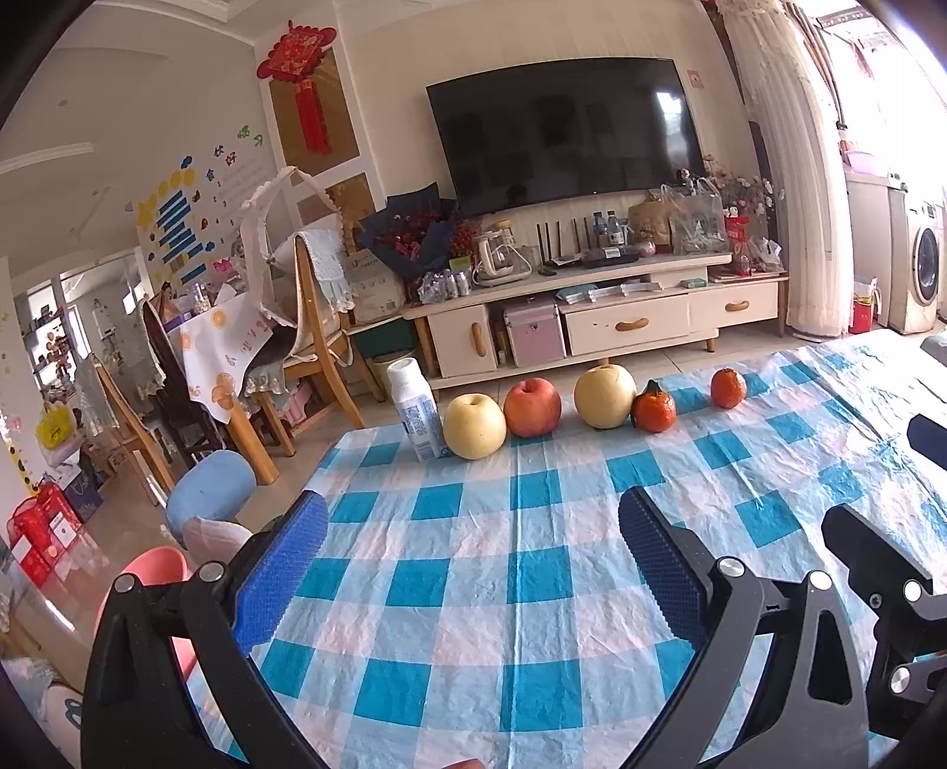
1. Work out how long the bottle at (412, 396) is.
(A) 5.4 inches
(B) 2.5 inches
A
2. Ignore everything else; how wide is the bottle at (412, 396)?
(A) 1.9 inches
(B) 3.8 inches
A
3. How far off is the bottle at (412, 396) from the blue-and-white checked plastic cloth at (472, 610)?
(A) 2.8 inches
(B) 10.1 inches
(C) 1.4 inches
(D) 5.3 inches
B
